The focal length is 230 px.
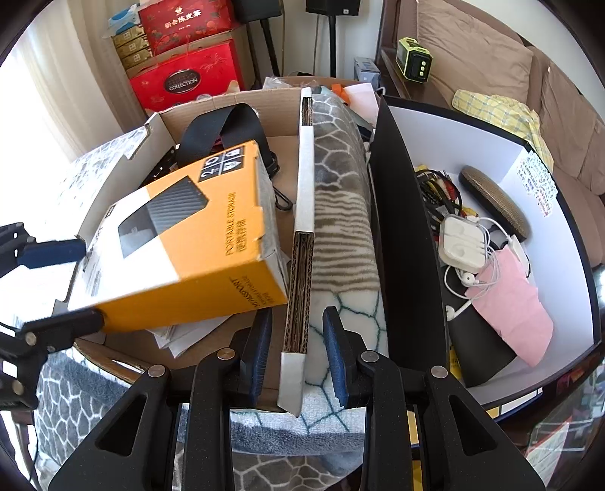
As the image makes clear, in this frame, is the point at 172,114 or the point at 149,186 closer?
the point at 149,186

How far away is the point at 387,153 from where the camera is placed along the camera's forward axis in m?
0.227

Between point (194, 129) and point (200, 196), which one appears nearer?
point (200, 196)

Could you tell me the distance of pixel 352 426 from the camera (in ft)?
0.367

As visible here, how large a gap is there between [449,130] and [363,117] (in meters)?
0.383

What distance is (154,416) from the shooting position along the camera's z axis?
45mm

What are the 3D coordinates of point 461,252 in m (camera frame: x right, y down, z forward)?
(0.172, 0.001, 0.201)

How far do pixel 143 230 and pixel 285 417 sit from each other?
0.138m

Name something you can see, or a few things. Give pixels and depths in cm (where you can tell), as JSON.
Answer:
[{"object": "pink cloth", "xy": [510, 302]}, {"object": "black-and-white bin", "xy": [548, 264]}, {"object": "cardboard box", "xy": [302, 226], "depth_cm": 10.9}]

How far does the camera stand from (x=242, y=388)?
0.066m

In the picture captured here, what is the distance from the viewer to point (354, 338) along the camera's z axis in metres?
0.092

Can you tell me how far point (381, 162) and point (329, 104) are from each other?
114 millimetres

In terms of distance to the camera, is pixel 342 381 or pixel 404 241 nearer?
pixel 342 381

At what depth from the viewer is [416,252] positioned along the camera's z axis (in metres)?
0.155

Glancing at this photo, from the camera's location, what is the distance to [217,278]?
0.086 m

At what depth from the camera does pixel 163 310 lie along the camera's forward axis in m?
0.098

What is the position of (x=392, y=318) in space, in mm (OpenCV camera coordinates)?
(85, 60, 189)
